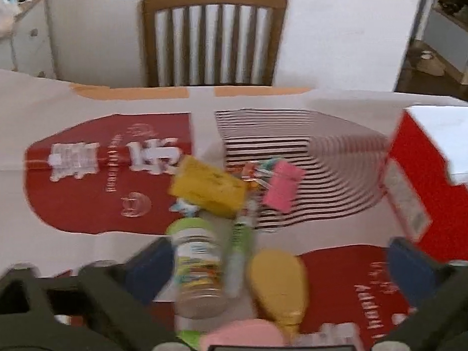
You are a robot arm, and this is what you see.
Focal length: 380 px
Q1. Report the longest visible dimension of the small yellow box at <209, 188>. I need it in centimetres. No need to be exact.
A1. 7 cm

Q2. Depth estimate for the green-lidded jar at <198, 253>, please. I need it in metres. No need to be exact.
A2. 0.29 m

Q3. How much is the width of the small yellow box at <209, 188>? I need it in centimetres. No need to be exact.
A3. 4 cm

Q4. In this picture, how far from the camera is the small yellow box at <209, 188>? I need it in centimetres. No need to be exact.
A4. 36 cm

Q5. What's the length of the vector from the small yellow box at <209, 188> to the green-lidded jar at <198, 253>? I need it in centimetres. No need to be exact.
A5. 8 cm

